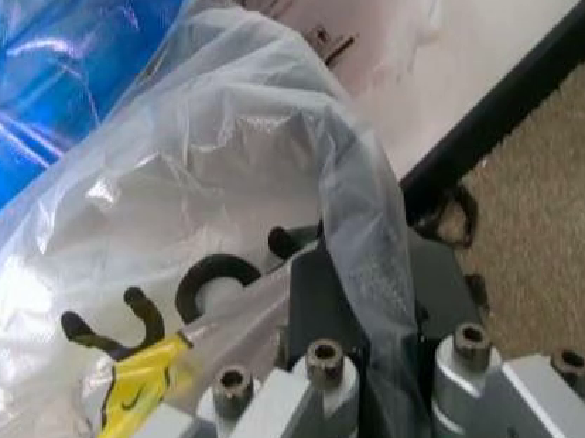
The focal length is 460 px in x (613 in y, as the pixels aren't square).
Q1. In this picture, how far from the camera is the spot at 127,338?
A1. ~14.2 cm

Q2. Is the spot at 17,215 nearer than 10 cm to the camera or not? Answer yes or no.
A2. no

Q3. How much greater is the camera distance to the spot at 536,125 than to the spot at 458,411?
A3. ~35.1 cm

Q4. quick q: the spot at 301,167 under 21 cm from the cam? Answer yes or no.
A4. yes

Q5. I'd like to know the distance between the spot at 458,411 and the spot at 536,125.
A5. ~41.8 cm

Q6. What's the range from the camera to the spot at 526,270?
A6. ~40.6 cm

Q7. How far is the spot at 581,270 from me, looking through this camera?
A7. ~37.5 cm

